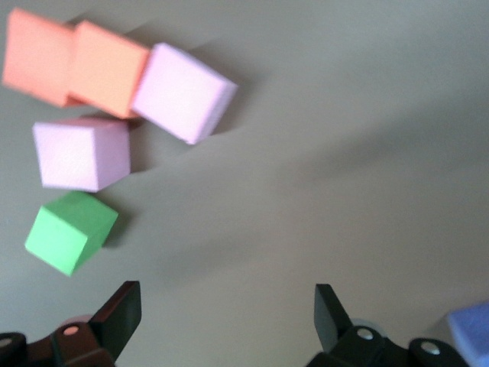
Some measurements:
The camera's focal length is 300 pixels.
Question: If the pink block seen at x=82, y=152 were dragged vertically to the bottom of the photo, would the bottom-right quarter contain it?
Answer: No

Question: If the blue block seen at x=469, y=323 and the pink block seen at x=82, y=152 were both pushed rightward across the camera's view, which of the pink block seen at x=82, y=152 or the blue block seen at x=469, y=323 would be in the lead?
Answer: The blue block

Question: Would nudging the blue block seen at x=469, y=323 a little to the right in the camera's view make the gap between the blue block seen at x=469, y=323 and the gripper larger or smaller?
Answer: Larger

